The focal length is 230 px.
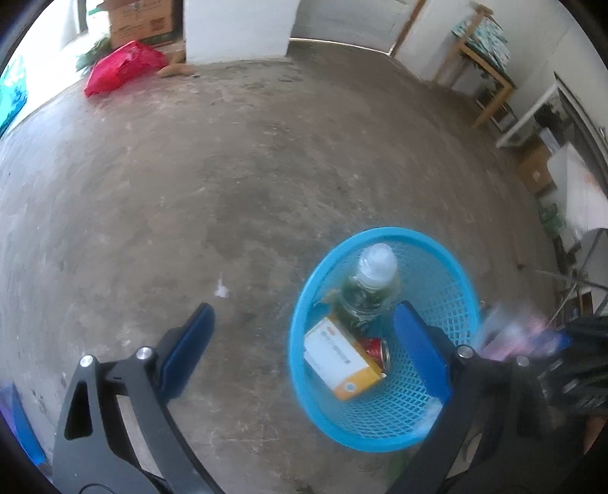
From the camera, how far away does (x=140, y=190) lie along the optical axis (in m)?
0.413

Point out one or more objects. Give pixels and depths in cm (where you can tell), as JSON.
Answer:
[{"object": "blue mesh basket", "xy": [452, 304]}, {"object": "red can", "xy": [376, 349]}, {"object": "red bag", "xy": [121, 66]}, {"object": "cardboard box", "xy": [140, 19]}, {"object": "small white scrap", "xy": [221, 290], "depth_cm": 38.9}, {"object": "wooden table", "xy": [485, 63]}]

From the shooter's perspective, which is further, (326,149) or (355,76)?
(355,76)

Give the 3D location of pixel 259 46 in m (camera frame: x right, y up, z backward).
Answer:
(-0.175, 0.734, -0.639)

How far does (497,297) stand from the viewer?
1.813 feet

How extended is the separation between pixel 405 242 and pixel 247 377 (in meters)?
0.329

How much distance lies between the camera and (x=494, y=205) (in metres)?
0.719

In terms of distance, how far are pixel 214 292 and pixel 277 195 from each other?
236mm

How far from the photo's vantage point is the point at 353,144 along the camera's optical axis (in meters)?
0.602

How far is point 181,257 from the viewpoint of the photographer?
0.391 metres

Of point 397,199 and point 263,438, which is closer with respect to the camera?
point 263,438

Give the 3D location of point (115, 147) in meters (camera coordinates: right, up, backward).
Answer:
(-0.507, 0.251, -0.428)

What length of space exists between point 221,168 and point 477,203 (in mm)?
840

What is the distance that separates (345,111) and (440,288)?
1.999 ft

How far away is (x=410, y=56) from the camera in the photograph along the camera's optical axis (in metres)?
0.974

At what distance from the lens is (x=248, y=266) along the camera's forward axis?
417mm

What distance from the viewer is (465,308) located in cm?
25.7

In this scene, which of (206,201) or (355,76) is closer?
(206,201)
